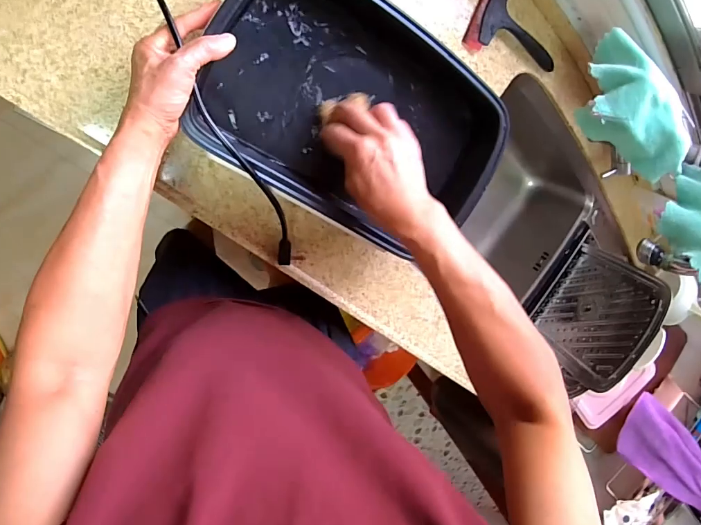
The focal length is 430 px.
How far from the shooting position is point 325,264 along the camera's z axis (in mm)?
596

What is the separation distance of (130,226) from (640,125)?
0.59 meters

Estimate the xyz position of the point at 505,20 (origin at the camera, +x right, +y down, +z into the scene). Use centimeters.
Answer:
(24.6, -34.9, 52.9)

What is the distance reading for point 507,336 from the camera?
1.162 feet

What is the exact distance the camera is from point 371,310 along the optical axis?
65.2 cm

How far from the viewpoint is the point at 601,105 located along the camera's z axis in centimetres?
45.3

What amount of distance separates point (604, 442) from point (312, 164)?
37.64 inches

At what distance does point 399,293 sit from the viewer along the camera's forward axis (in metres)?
0.66

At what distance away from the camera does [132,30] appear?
39.2cm

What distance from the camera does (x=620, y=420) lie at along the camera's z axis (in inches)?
31.95

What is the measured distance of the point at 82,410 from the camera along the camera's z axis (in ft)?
0.82

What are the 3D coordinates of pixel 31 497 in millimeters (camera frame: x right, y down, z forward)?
(-170, 135, 162)

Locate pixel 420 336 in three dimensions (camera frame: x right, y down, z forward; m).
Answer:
(0.119, 0.121, 0.706)

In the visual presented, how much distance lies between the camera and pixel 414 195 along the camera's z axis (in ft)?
1.33

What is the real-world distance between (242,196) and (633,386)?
0.91 metres

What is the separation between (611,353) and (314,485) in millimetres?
616

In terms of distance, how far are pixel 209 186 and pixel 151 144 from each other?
0.17 meters

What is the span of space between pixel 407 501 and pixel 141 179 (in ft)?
1.04
